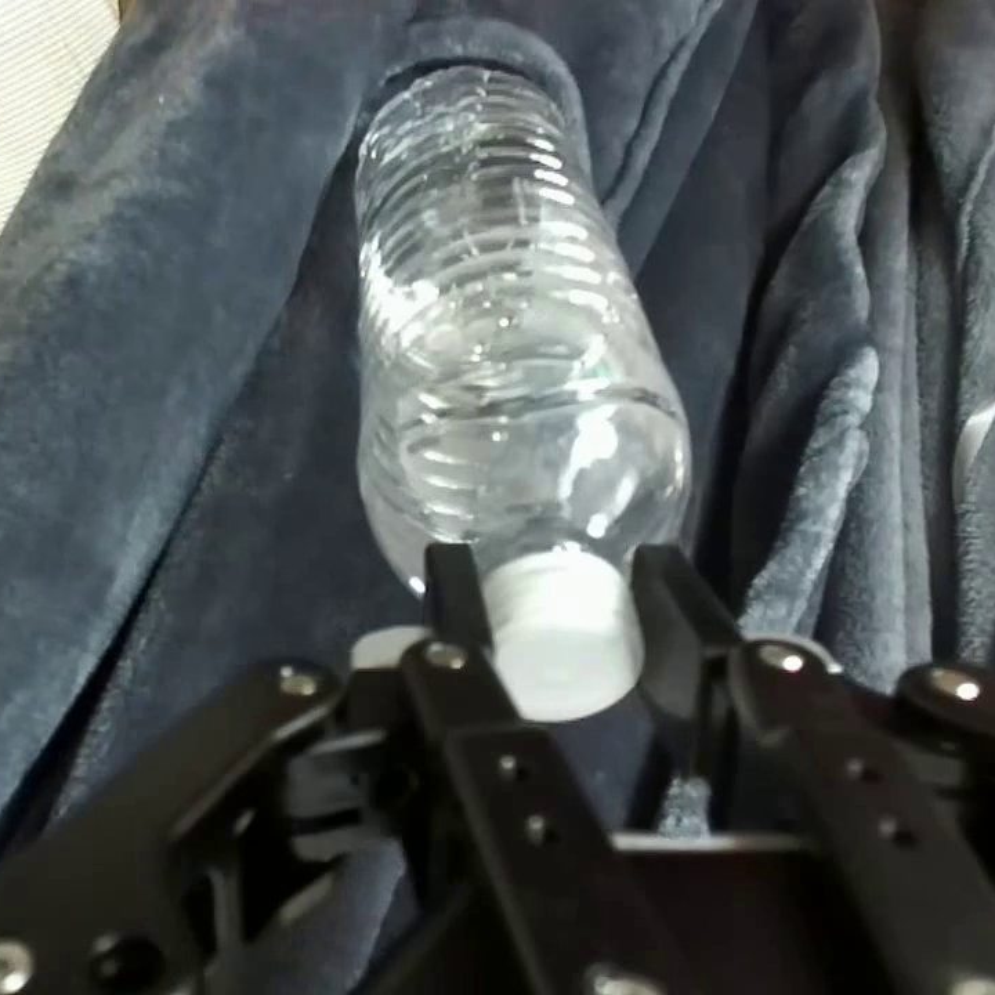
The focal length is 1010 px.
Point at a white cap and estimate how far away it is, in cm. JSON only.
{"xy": [557, 596], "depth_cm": 15.6}
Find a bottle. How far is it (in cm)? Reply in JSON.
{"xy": [527, 430], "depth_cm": 17.6}
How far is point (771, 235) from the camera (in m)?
0.425
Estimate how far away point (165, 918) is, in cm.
8.6
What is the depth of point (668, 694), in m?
0.145
